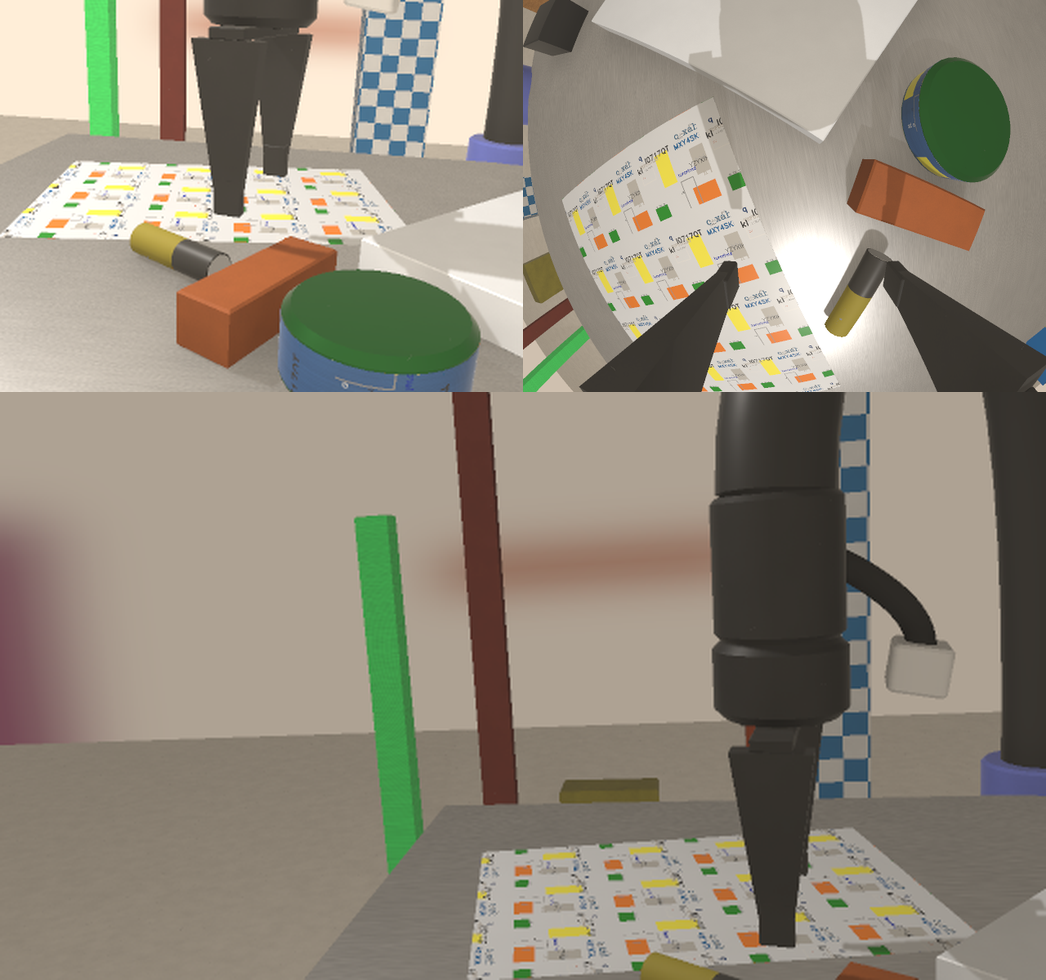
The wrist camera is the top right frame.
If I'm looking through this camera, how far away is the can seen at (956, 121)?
Somewhere near 0.108 metres.
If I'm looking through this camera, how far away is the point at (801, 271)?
Somewhere near 0.166 metres.
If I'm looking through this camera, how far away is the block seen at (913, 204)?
Somewhere near 0.123 metres.
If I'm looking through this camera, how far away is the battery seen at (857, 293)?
Somewhere near 0.145 metres.
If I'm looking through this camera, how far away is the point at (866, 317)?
Somewhere near 0.169 metres.
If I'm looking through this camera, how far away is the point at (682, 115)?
Somewhere near 0.153 metres.
